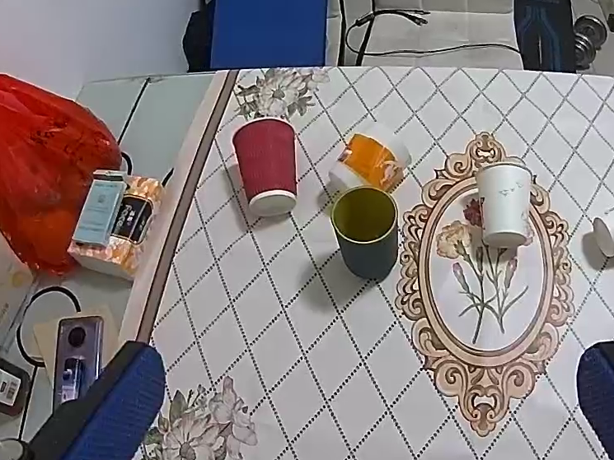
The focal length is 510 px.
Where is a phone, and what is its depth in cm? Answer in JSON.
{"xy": [77, 360], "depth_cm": 53.9}
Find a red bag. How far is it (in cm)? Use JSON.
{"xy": [27, 148], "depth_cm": 56.3}
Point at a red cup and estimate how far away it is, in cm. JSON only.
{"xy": [265, 145], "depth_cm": 63.1}
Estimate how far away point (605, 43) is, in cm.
184.8
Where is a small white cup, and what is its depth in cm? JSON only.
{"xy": [503, 185], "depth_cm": 58.2}
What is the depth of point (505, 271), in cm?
58.5
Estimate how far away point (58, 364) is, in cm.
53.9
